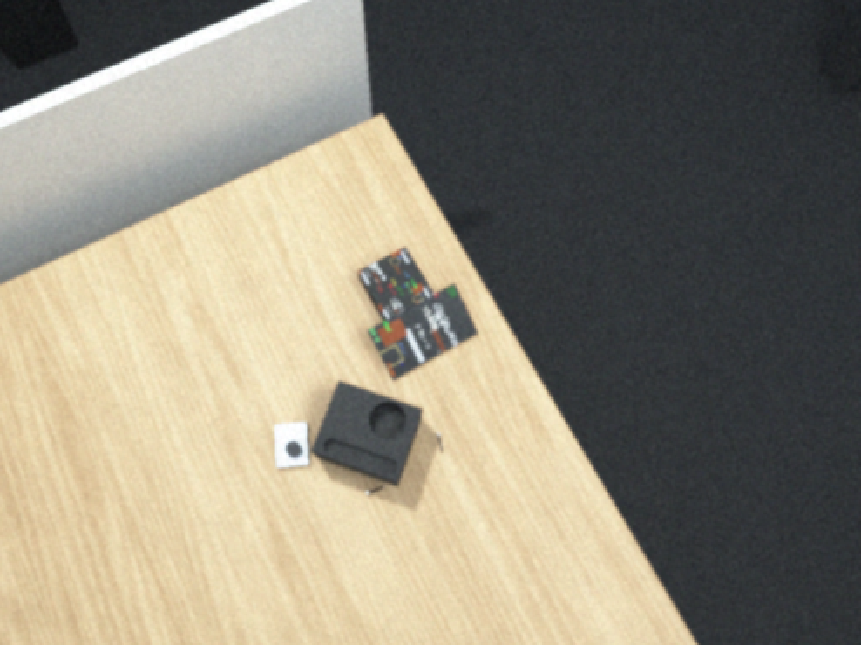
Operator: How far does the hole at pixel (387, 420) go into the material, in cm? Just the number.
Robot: 2.6
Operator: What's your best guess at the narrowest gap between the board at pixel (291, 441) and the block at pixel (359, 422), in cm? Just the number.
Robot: 1.2
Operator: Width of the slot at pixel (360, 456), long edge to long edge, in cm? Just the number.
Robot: 2.0
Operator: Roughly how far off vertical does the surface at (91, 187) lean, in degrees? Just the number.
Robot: 0
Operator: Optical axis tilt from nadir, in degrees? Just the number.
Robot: 18
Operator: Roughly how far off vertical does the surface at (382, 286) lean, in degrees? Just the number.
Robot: 89
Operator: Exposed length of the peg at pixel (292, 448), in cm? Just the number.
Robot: 1.0
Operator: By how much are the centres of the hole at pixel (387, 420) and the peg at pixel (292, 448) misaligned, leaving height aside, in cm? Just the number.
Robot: 14.0
